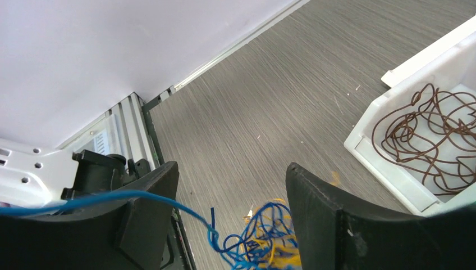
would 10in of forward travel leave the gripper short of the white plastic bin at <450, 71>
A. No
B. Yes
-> A.
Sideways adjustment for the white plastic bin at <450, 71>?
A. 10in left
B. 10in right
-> B.
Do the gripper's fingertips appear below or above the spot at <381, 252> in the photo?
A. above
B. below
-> A.
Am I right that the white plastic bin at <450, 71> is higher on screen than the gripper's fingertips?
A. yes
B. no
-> A.
